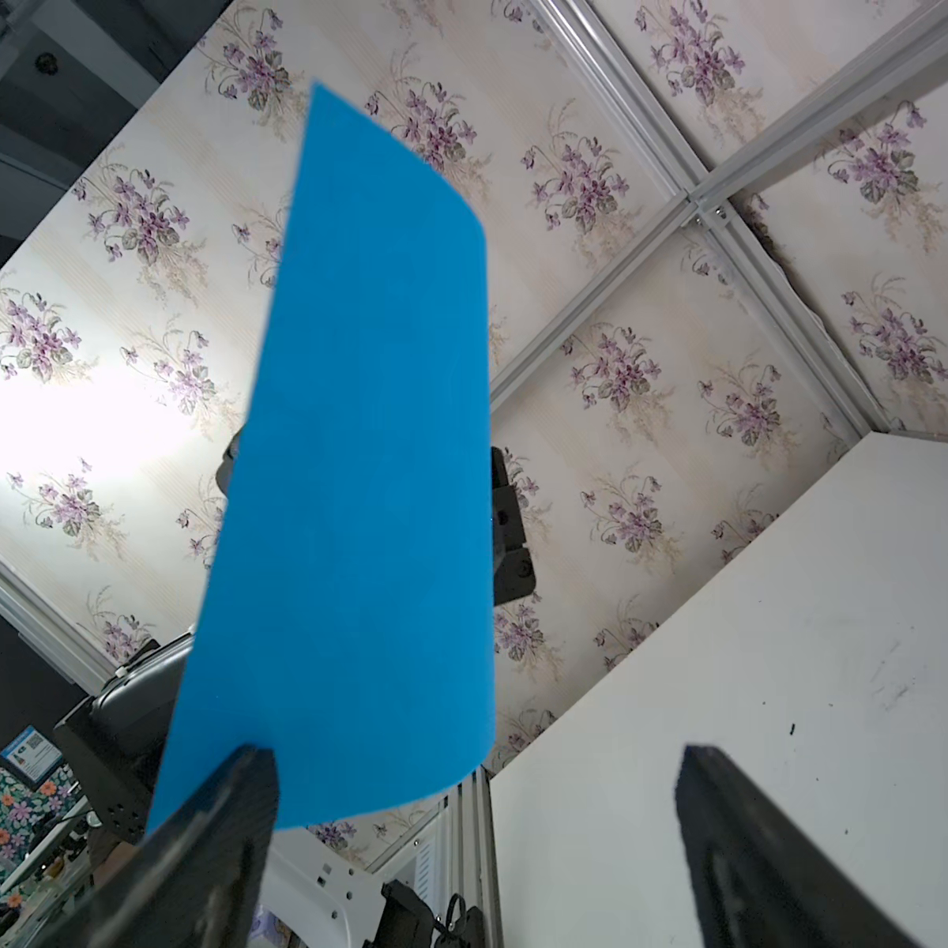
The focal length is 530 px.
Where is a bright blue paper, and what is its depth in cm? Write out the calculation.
Pixel: (342, 653)
Endpoints: (310, 823), (454, 191)
Apparent size = sqrt((454 - 310)**2 + (823 - 191)**2) = 648 px
Actual size ~ 13.7 cm
Distance from the camera = focal length * actual size / apparent size = 530 * 13.7 / 648 = 11.2 cm
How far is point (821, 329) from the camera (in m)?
0.705
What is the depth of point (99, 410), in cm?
72.6
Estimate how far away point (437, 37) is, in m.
0.668
